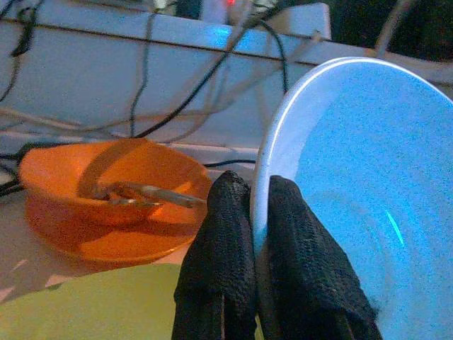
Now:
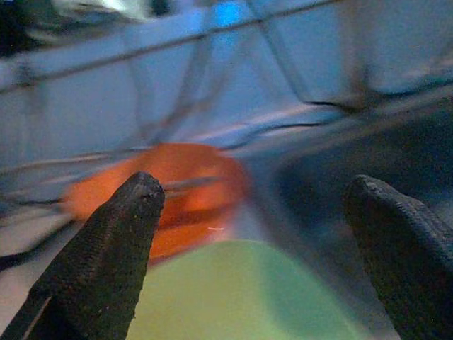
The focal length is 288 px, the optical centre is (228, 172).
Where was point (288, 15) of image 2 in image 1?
[303, 65]
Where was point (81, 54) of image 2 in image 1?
[91, 18]
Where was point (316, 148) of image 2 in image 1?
hidden
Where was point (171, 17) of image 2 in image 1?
[197, 21]
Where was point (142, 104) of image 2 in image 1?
[136, 92]
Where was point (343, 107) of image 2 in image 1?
hidden
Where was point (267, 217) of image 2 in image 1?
hidden
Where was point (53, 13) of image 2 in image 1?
out of view
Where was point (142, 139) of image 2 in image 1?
[122, 126]
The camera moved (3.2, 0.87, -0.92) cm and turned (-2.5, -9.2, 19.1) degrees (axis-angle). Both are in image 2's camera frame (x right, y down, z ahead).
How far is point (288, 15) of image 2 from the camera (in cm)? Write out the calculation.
In image 1: (303, 65)
Lens distortion: small
Corrected for the turn = (303, 65) rotated by (2.5, 9.2, -19.1) degrees = (311, 17)
Disparity in x = 311 - 288 = 23 px
Pixels from centre = 311 - 228 = 83 px
Depth = (focal length * move right - pixels from centre * move ahead) / disparity = (288 * 3.2 - 83 * (-0.92)) / 23 = (921.6 - (-76.36)) / 23 = 997.96 / 23 = 43.4 cm
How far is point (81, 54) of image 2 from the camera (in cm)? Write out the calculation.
In image 1: (91, 18)
Lens distortion: small
Corrected for the turn = (91, 18) rotated by (2.5, 9.2, -19.1) degrees = (100, 57)
Disparity in x = 100 - 81 = 19 px
Pixels from centre = 100 - 228 = -128 px
Depth = (focal length * move right - pixels from centre * move ahead) / disparity = (288 * 3.2 - (-128) * (-0.92)) / 19 = (921.6 - 117.76) / 19 = 803.84 / 19 = 42.3 cm
